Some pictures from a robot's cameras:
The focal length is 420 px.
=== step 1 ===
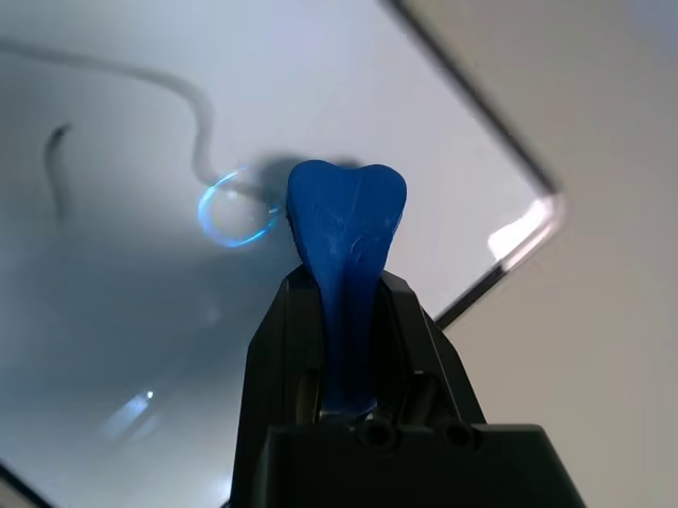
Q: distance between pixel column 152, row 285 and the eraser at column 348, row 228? 8.6 centimeters
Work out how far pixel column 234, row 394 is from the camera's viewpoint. 17.0 centimeters
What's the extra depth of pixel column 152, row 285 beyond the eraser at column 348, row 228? 4.0 centimeters
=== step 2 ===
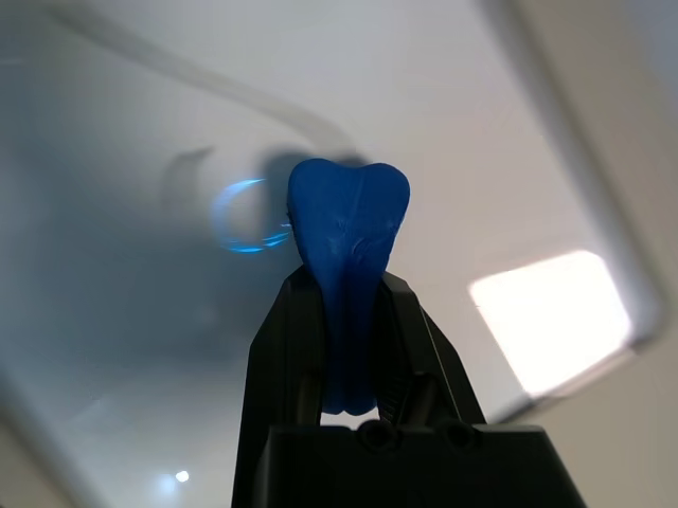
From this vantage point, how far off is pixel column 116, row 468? 15.6 centimeters
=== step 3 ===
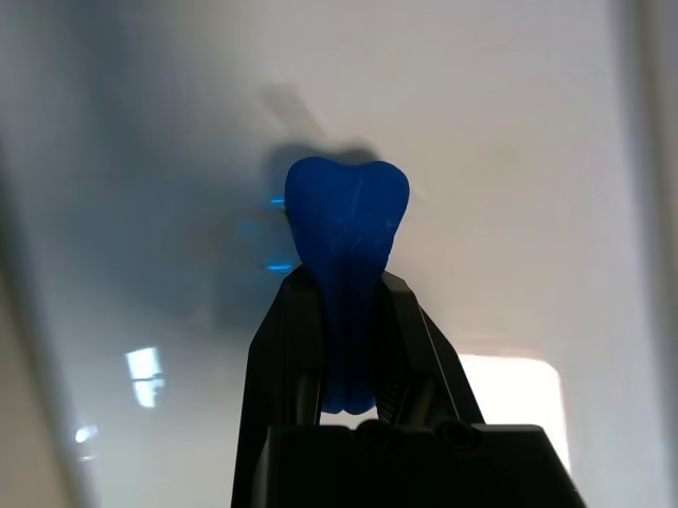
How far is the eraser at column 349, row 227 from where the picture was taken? 12.0 centimeters
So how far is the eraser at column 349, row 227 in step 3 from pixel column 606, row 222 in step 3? 10.9 centimeters
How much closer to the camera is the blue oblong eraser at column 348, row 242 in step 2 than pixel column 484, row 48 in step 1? 5.3 centimeters
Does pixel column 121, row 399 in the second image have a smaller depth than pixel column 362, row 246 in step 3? no
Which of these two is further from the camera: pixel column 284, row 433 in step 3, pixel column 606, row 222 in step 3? pixel column 606, row 222 in step 3
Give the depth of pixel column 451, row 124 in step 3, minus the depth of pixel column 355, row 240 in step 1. 2.5 centimeters
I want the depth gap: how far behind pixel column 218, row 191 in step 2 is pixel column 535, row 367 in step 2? 3.7 centimeters
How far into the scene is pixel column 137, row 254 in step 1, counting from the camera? 15.7 centimeters
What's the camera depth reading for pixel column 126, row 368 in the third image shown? 15.0 centimeters
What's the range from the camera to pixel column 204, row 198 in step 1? 15.9 centimeters
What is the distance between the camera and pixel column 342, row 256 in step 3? 12.1 centimeters
